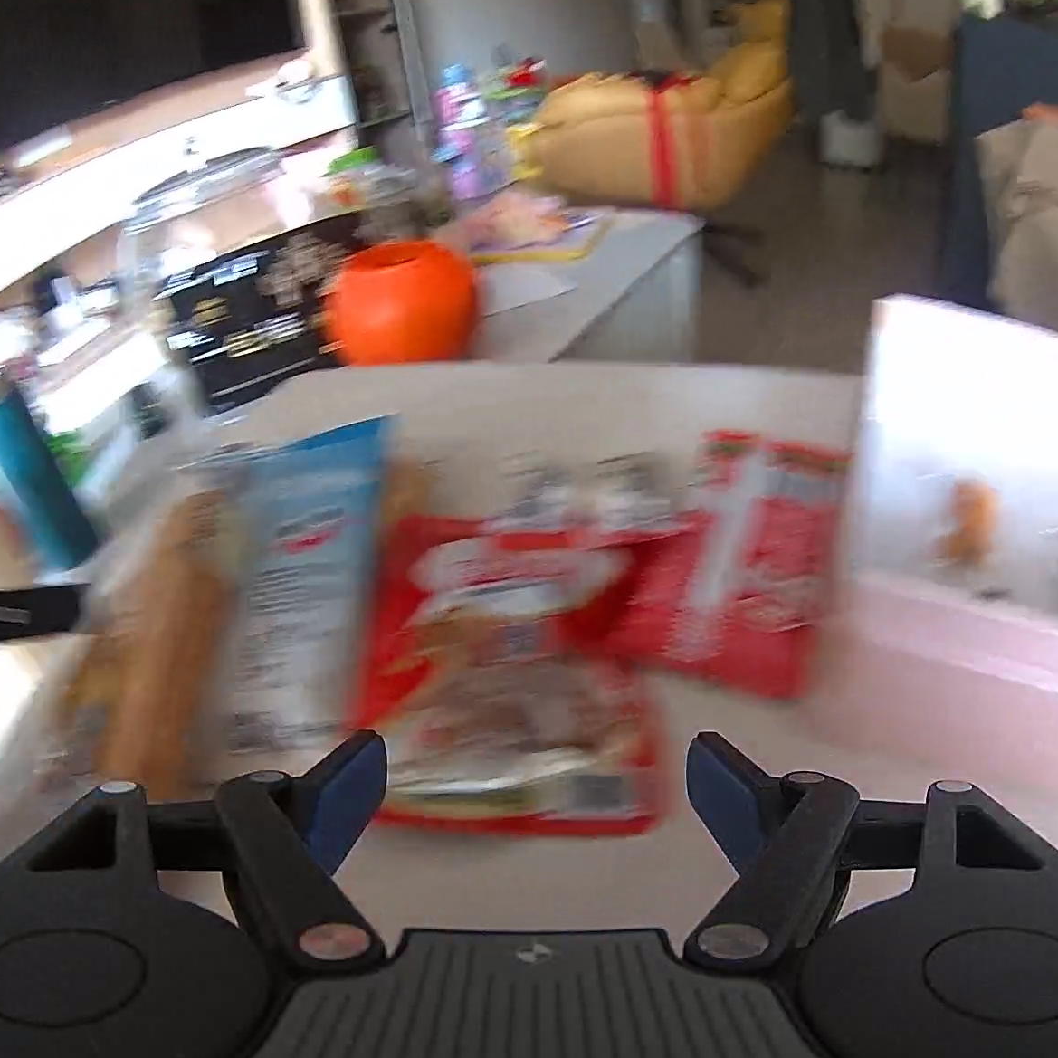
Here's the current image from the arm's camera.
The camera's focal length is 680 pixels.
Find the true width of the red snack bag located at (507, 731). 8.9 cm
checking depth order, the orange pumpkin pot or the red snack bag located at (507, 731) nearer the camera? the red snack bag
